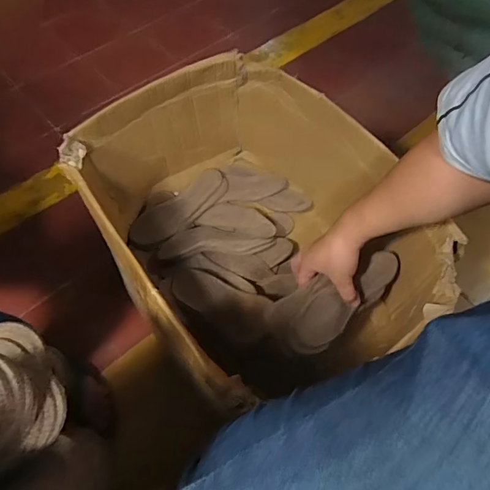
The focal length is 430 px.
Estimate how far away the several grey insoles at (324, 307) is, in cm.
71.8
